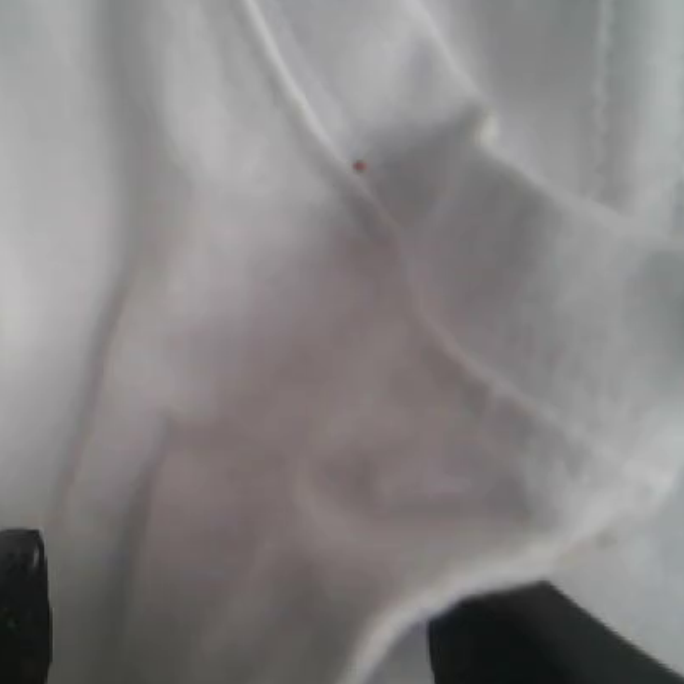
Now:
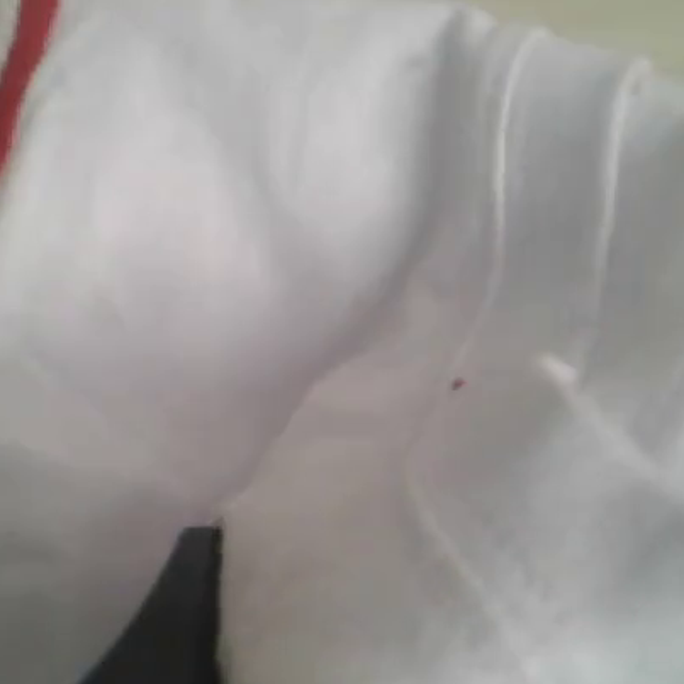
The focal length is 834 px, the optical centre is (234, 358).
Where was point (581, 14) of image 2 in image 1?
out of view
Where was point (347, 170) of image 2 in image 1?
out of view
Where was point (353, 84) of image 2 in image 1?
out of view
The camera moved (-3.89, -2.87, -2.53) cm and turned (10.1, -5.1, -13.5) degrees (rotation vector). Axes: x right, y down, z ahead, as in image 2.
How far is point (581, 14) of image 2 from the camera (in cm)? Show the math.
Same point in image 1: out of view, so can't triangulate
Depth by eye: about 18.9 cm
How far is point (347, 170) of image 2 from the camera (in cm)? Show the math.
Same point in image 1: out of view, so can't triangulate
Depth by eye: about 20.4 cm
